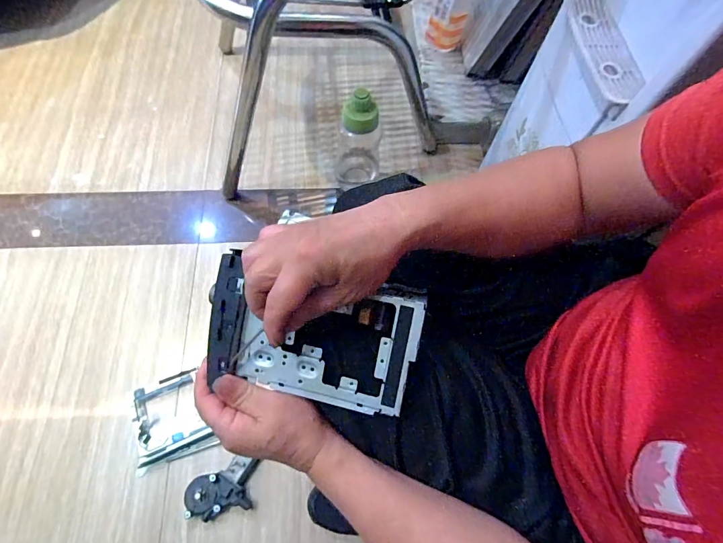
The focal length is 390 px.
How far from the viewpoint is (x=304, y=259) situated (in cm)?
26.8

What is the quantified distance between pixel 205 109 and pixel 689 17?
1.08 meters

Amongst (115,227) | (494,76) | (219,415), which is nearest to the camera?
(219,415)

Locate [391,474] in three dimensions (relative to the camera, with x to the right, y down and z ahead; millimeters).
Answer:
(26, 178, 340)

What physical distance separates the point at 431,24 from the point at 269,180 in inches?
25.43

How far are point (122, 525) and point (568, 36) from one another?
1.13 metres

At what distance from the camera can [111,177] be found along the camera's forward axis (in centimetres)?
100.7

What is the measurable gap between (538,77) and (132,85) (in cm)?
110.9

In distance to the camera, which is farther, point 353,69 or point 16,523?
point 353,69

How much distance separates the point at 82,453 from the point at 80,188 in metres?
0.64

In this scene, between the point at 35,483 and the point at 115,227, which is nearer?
the point at 35,483

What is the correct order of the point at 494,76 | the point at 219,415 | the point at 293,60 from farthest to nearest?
1. the point at 293,60
2. the point at 494,76
3. the point at 219,415

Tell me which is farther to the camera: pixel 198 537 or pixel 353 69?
pixel 353 69

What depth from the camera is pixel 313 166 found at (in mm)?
1045

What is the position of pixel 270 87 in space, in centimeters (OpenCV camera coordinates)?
(-26.8, -54.2, 113.5)

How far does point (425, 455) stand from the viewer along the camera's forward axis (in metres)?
0.37

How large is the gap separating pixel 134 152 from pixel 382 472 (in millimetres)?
1067

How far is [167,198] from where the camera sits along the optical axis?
0.99m

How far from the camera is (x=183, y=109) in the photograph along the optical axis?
43.56 inches

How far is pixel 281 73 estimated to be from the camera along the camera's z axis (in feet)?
3.85

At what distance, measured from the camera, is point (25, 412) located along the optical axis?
76.2cm

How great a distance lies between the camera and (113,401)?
787 mm

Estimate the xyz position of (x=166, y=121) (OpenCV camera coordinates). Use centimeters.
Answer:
(-55.1, -42.2, 109.1)
